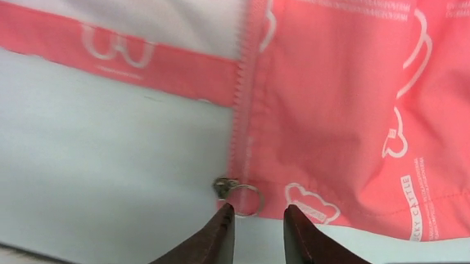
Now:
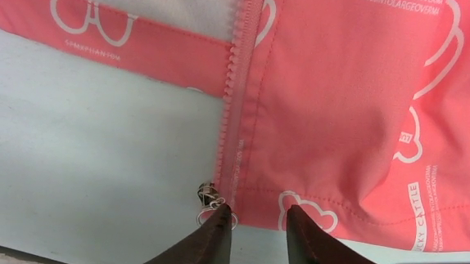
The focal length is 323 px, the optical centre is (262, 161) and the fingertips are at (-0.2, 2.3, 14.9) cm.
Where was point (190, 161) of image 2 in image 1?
[204, 162]
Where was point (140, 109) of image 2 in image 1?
[160, 120]
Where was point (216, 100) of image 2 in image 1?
[225, 109]
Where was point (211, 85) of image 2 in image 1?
[220, 97]
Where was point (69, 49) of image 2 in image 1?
[99, 72]
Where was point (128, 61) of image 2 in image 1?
[149, 80]
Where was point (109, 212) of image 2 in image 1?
[133, 214]
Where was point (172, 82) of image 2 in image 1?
[187, 95]
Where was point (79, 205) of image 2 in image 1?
[107, 210]
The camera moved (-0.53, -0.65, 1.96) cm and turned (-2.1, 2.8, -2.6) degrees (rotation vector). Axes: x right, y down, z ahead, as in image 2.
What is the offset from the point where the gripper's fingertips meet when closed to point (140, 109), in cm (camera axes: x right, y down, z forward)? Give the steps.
Match in image 1: (160, 120)
Lens distortion: small
Without the rotation = (160, 120) rotated by (2.1, -2.8, 2.6) degrees = (144, 102)
Shift in y = 102 - 109 = -7 px, too small to triangulate
Depth by eye: about 15.1 cm
Right of the camera = (x - centre x) * depth / focal length = (140 - 262) * 15.1 / 323 = -5.7 cm
Down from the camera = (y - centre y) * depth / focal length = (109 - 161) * 15.1 / 323 = -2.4 cm
Offset = (right, down, depth) - fingertips = (-5.7, -2.4, 15.1) - (-0.2, 2.3, 14.9) = (-5.5, -4.7, 0.2) cm
Would the fingertips close on that exact spot? no
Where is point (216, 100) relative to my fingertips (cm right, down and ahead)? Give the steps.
Match in image 1: (225, 109)
Lens distortion: small
Without the rotation = (225, 109) rotated by (2.1, -2.8, 2.6) degrees = (211, 94)
Shift in y = 94 - 100 = -6 px, too small to triangulate
Depth by eye: about 14.7 cm
Right of the camera = (x - centre x) * depth / focal length = (216 - 262) * 14.7 / 323 = -2.1 cm
Down from the camera = (y - centre y) * depth / focal length = (100 - 161) * 14.7 / 323 = -2.8 cm
Offset = (right, down, depth) - fingertips = (-2.1, -2.8, 14.7) - (-0.2, 2.3, 14.9) = (-1.9, -5.1, -0.2) cm
Would the fingertips close on that exact spot? no
